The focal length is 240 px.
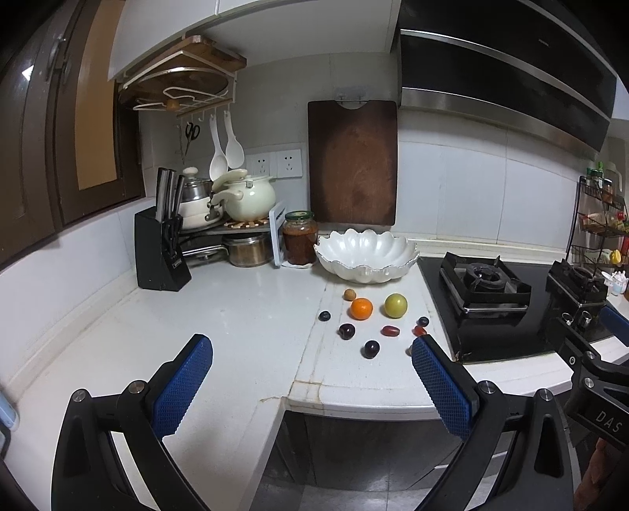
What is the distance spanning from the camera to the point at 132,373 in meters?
0.321

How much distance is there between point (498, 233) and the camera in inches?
26.27

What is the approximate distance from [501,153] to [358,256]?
0.618 metres

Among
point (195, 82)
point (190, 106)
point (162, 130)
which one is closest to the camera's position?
point (195, 82)

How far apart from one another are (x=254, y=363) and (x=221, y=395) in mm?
82

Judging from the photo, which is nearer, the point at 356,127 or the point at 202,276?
the point at 356,127

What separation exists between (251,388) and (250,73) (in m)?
0.888

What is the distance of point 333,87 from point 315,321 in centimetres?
66.9

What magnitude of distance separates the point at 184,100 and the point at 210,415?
2.459ft

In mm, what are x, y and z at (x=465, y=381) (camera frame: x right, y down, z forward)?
(57, 43, 69)

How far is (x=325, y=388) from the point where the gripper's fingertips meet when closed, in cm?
23.9

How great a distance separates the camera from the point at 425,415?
27.3cm

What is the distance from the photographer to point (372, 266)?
67.3 centimetres

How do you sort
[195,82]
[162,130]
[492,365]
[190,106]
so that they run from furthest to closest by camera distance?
1. [162,130]
2. [190,106]
3. [195,82]
4. [492,365]

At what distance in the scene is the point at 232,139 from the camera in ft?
2.070

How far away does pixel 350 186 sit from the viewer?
0.698 metres

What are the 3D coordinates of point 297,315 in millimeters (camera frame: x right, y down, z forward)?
(-30, 101, 490)

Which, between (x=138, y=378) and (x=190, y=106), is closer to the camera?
(x=138, y=378)

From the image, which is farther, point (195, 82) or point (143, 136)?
point (143, 136)

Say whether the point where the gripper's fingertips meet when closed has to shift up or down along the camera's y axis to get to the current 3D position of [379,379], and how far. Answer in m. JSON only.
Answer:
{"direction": "down", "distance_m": 0.135}

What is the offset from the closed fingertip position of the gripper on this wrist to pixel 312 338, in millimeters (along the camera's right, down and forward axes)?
(1, 95, 295)

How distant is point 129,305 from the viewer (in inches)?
20.89

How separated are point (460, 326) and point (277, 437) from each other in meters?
0.386

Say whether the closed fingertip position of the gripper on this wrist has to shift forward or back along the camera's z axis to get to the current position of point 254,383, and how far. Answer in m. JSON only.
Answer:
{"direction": "forward", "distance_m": 0.203}

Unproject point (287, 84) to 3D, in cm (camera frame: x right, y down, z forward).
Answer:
(-7.8, -58.2, 60.9)

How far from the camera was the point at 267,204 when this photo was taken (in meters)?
0.685

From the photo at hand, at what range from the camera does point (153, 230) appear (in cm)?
51.5
